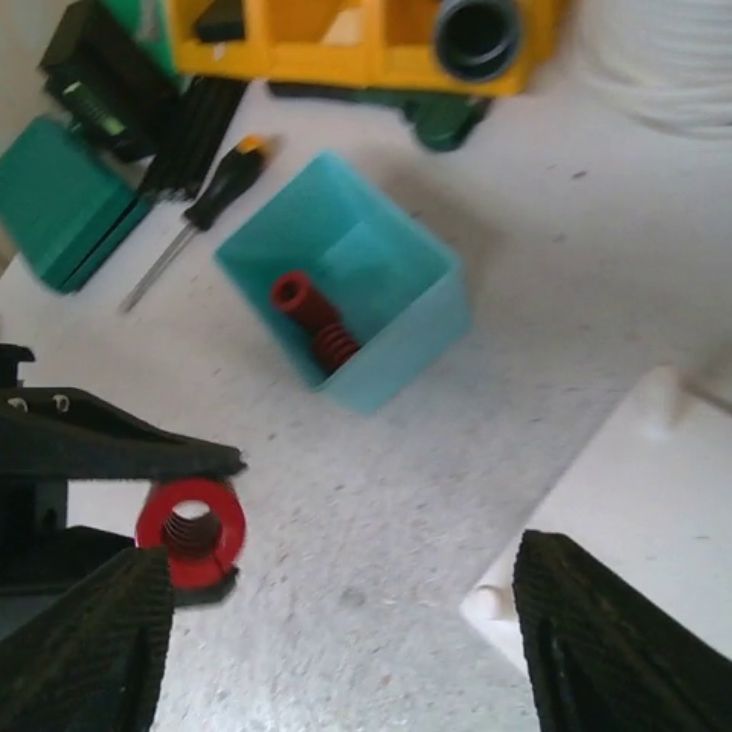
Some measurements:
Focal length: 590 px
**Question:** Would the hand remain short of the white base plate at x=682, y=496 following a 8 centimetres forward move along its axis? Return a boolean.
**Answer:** True

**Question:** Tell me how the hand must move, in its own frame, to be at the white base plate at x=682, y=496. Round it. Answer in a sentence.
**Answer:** Move 17 centimetres to the right, 11 centimetres down and 16 centimetres forward.

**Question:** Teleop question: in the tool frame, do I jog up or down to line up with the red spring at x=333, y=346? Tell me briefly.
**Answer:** You'd move down.

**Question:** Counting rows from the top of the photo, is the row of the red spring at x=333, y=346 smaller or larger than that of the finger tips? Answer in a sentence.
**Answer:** The row number is smaller for the red spring at x=333, y=346.

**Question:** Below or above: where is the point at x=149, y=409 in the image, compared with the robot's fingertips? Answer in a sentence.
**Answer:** In the image, the point at x=149, y=409 is above the robot's fingertips.

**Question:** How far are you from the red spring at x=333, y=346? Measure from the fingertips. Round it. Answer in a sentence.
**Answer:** The separation between the fingertips and the red spring at x=333, y=346 measures 29 centimetres.

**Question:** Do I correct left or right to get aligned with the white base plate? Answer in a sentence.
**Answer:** Aligning the TCP with the white base plate requires a shift to the right.

